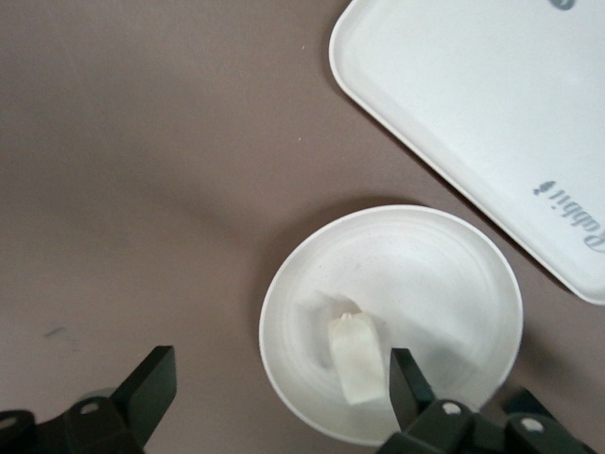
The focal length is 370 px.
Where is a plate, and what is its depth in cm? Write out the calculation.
Pixel: (444, 285)
Opposite edges: (264, 366), (514, 275)
Size in pixels = sqrt((514 - 264)^2 + (366 - 275)^2) = 266 px
Real size ≈ 19.6 cm
Depth = focal length * real size / size in pixels = 370 * 19.6 / 266 = 27.3 cm
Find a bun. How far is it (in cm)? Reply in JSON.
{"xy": [358, 357], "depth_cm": 26.8}
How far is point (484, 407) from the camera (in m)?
0.322
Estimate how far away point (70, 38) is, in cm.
24.7
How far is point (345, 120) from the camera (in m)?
0.263
